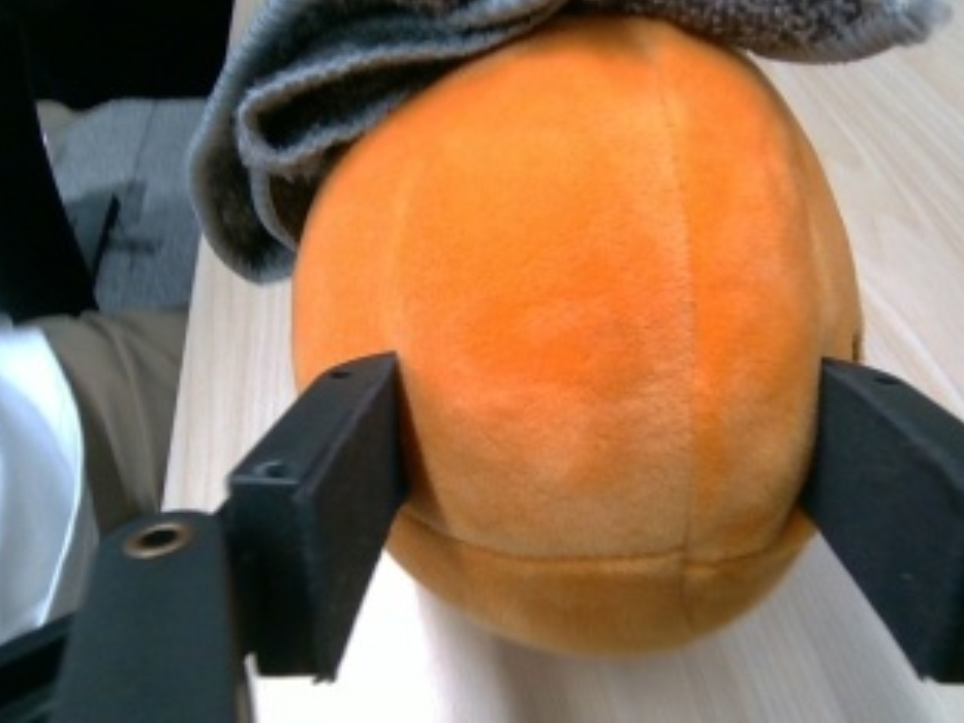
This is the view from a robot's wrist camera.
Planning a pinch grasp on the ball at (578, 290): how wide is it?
0.070 m
